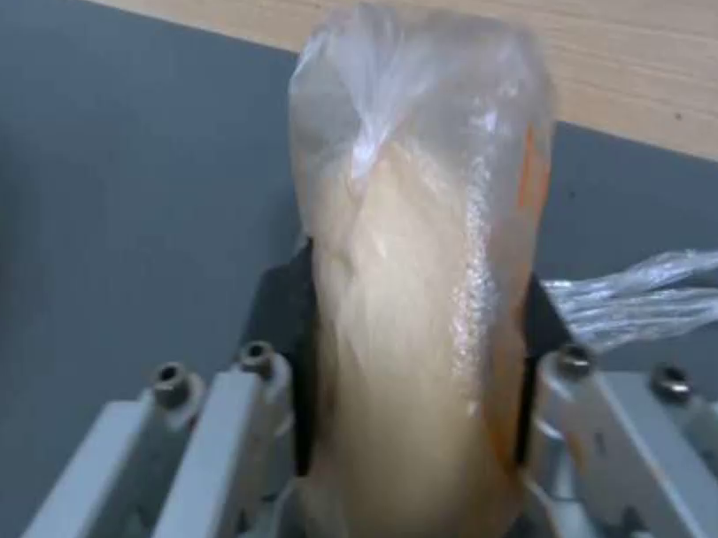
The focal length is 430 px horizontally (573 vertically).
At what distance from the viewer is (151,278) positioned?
0.484ft

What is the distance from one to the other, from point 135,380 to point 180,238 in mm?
45

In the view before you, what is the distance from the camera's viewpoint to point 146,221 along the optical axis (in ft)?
0.53

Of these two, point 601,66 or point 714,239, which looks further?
point 601,66

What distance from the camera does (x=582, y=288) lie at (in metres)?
0.14

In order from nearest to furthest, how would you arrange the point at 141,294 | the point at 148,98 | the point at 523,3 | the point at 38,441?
the point at 38,441
the point at 141,294
the point at 148,98
the point at 523,3

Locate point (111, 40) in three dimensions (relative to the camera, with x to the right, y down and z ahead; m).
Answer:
(-0.138, -0.096, 0.240)

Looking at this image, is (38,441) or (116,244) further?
(116,244)

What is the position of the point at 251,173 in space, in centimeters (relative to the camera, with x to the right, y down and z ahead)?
(-4.4, -2.9, 17.6)

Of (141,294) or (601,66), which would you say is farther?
(601,66)

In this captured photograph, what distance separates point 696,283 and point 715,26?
173 mm

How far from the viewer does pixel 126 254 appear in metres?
0.15

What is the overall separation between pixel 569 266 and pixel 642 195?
47mm

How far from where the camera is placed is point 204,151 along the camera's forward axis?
0.604 ft

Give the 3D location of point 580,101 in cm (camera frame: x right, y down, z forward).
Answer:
(10.4, -5.9, 20.3)

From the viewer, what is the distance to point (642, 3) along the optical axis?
264 mm

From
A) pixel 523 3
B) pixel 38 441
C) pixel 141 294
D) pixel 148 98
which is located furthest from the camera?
pixel 523 3

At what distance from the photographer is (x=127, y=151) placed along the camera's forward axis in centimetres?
18.5

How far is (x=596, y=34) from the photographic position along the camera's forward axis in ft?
0.79

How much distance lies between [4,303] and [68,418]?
4.8 cm

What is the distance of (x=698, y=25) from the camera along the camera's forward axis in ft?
0.81

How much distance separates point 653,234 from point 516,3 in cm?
15.6

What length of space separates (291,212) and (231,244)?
2.4 centimetres
